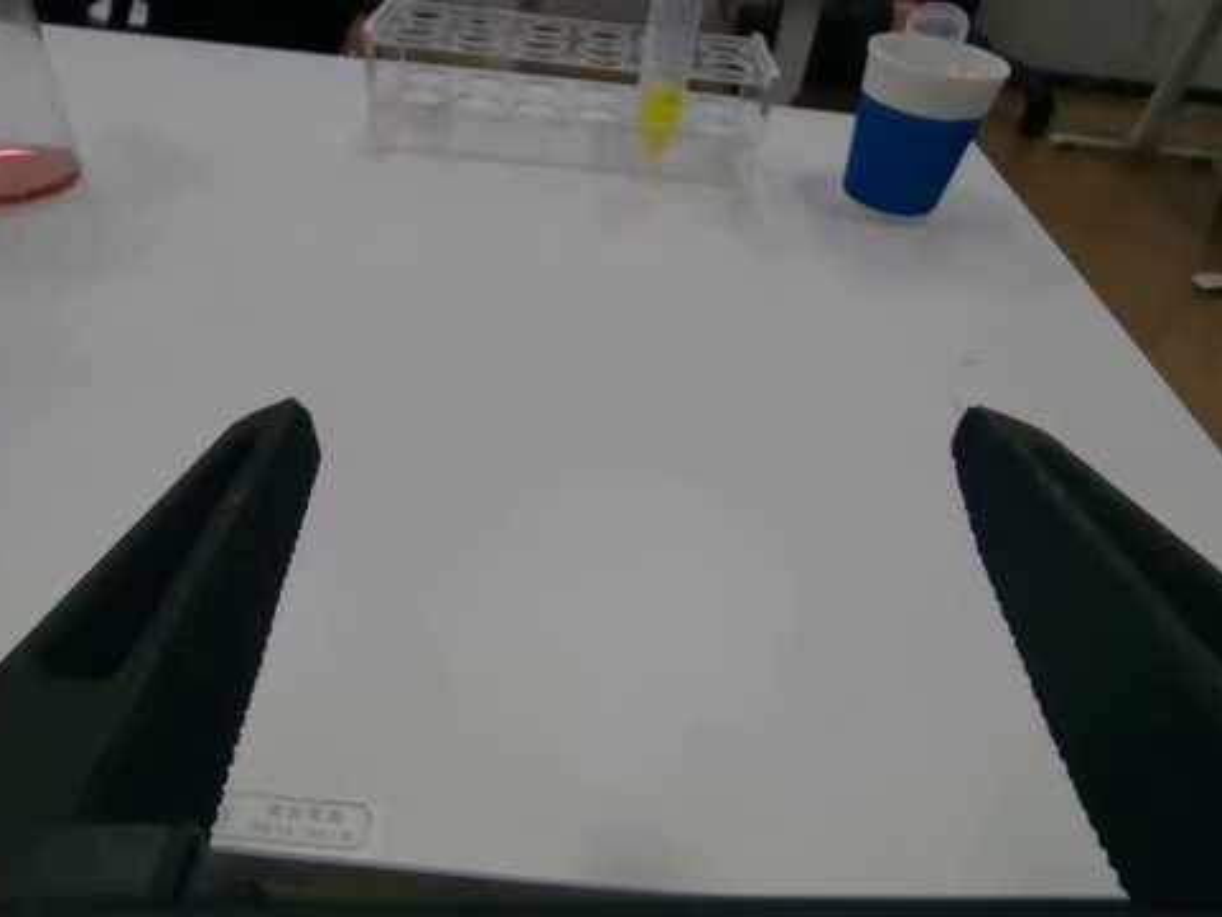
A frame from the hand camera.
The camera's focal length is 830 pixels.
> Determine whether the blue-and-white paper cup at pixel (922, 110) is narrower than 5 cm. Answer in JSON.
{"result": false}
